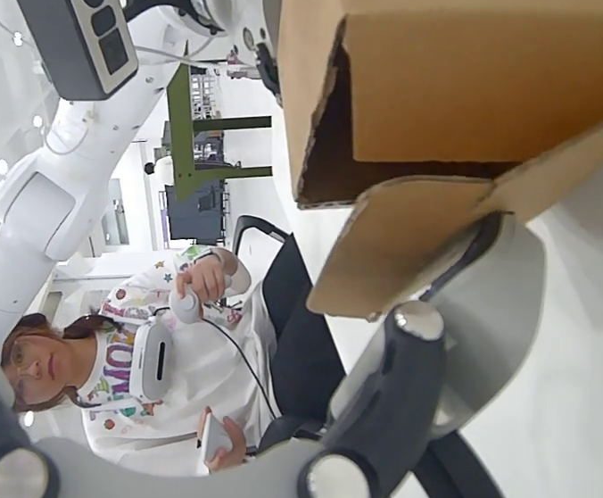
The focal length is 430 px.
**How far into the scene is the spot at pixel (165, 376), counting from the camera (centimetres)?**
I'd estimate 93.8 centimetres.

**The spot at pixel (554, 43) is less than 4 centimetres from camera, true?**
nope

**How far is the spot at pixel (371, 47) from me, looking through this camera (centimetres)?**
Estimated at 9.0 centimetres.

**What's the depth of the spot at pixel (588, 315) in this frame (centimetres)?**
About 15.9 centimetres from the camera.

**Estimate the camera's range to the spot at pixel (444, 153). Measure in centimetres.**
Somewhere near 11.6 centimetres.

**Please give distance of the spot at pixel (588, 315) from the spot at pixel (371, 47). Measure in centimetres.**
~12.1 centimetres

